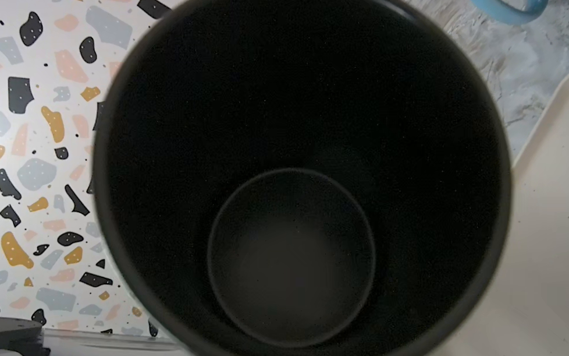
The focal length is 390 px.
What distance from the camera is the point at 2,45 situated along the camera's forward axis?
624 mm

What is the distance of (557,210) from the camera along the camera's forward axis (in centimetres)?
29.3

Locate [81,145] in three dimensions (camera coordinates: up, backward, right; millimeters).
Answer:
(52, -702, -357)

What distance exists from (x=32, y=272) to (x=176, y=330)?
2.787 ft

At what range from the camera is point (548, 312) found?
11.08 inches

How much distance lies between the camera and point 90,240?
0.765 meters

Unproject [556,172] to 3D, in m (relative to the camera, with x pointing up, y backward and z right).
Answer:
(0.004, -0.299, 0.212)

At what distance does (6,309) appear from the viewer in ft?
2.513

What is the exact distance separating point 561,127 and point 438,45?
0.287 meters

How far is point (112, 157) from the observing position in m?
0.077

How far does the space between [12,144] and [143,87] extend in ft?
2.397

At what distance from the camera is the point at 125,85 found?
0.262 feet

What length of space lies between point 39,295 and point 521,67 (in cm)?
86.8

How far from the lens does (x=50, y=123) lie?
26.72 inches

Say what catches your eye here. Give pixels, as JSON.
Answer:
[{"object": "black mug", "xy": [299, 172]}]
